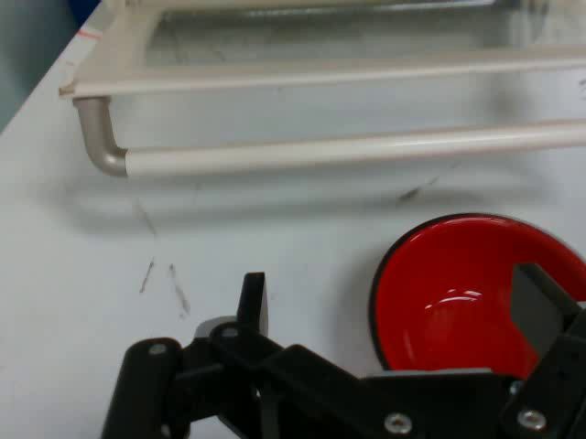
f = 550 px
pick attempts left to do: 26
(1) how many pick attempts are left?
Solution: 26 pick attempts
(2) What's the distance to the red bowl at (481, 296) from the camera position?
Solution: That's 36.8 cm.
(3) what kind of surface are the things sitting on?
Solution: they're on a white surface with some dark scuff marks.
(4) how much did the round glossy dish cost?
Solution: i can't tell its price from a photo.
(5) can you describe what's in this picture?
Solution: a black gripper reaches over a scuffed white surface with a dark-rimmed red bowl on it, and a cream-colored frame with a bar-style handle is behind.
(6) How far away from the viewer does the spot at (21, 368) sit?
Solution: Maybe 35.7 cm.
